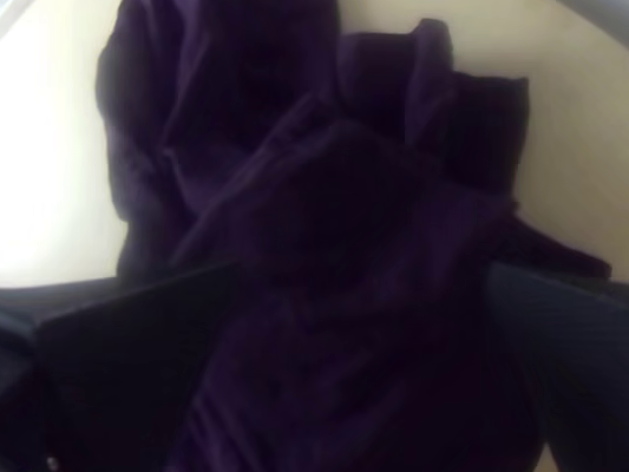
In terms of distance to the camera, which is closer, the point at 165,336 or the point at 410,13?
the point at 165,336

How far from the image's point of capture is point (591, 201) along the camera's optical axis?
0.607 feet

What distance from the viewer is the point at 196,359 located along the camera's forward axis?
0.09 metres

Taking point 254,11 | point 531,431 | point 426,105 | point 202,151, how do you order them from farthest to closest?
point 254,11
point 202,151
point 426,105
point 531,431

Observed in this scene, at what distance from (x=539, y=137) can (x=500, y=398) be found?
14.4 cm

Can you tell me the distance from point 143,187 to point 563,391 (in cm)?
22.2

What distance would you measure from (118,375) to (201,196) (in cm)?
14.6

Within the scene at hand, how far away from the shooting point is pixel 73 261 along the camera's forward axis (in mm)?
278

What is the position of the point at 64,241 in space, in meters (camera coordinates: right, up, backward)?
(-0.204, -0.013, -0.285)

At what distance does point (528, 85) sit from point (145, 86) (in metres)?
0.24

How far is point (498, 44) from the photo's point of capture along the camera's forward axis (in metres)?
0.22

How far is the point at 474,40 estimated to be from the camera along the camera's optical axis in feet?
0.73

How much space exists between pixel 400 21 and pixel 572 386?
24.6cm

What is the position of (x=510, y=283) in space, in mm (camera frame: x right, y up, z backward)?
(48, -13, -92)

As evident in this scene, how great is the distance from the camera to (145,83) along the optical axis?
246 mm

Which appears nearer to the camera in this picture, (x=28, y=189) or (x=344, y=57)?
(x=344, y=57)

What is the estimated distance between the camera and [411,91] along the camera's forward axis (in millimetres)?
191

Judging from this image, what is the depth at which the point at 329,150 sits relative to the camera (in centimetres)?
14.4

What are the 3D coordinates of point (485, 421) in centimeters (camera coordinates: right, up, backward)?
(7.0, -8.3, -15.1)

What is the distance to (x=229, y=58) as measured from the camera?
22.5cm

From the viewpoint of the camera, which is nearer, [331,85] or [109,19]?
[331,85]

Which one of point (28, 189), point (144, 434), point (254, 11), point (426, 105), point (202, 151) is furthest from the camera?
point (28, 189)

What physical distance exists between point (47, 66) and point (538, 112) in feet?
1.55
